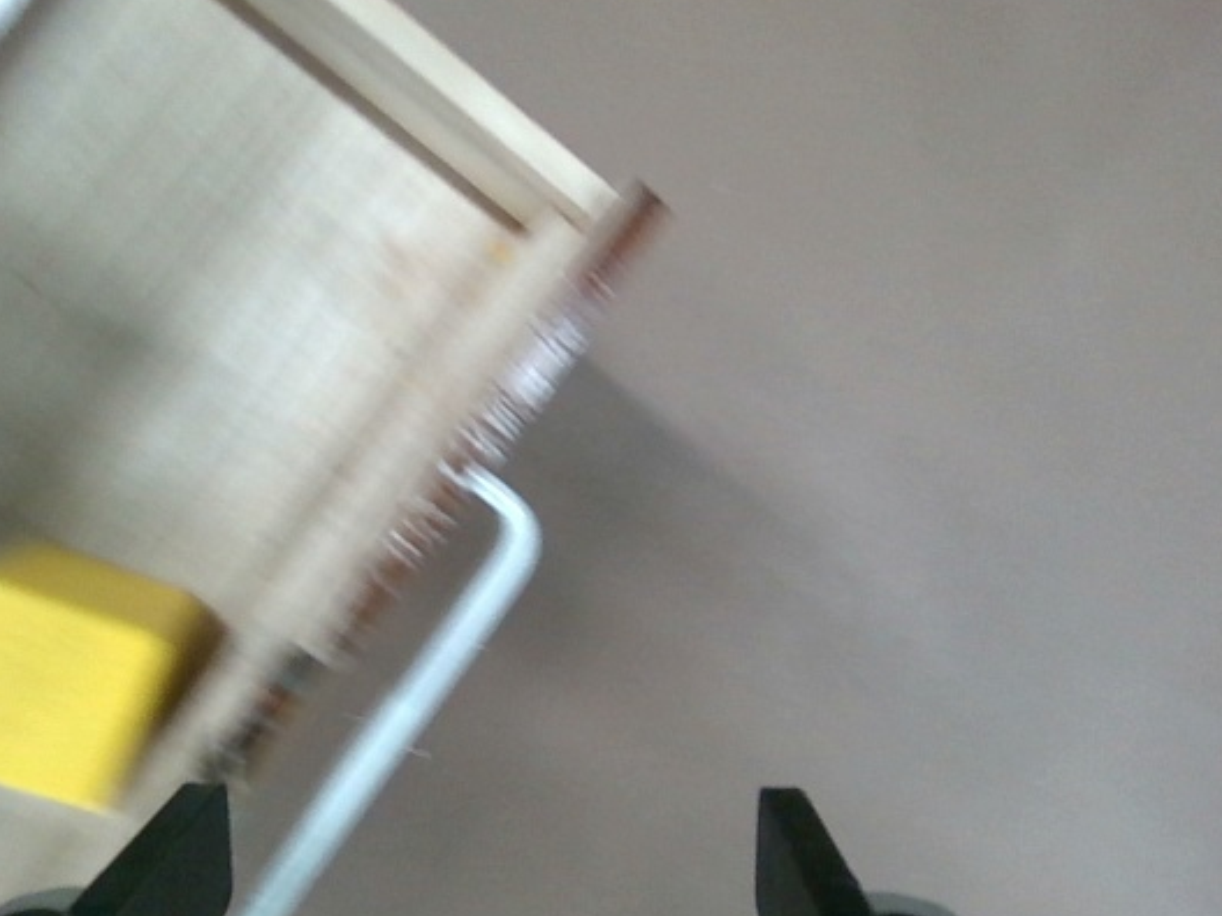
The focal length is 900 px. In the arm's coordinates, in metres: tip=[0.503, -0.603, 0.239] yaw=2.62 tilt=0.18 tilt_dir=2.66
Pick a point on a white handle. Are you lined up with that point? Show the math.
White handle: pixel (492, 590)
Where the gripper would land: (428, 590)
Error right in the image ≈ 0.029 m
Error up in the image ≈ -0.001 m
Image right, in the arm's axes = (cos(yaw), sin(yaw)) = (cos(2.62), sin(2.62)) = (-0.867, 0.498)
Image up, in the arm's axes = (-sin(yaw), cos(yaw)) = (-0.498, -0.867)
Move = error right × image right + error up × image up = 0.029 × (-0.867, 0.498) + (-0.001) × (-0.498, -0.867) = (-0.025, 0.015) m
Target = tip + move = (0.503, -0.603) + (-0.025, 0.015) = (0.478, -0.588) m
Length of the move = √((-0.025)² + 0.015²) = 0.029 m
Lined up (within 0.02 m)? 0.029 ≥ 0.02, so no
